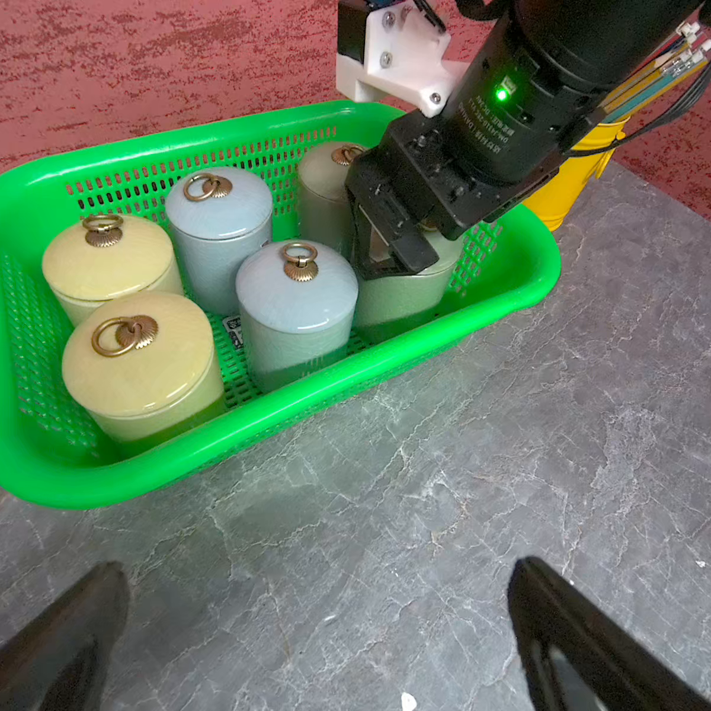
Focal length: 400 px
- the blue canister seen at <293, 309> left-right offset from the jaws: 1.4 cm left
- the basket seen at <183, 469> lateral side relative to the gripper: left
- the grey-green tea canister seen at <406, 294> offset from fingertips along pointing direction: 21.5 cm
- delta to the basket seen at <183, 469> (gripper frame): 6.0 cm left, 3.8 cm down, 7.7 cm forward
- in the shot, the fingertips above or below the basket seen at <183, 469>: below
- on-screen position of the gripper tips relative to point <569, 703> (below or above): above
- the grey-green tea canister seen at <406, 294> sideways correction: 6.5 cm right
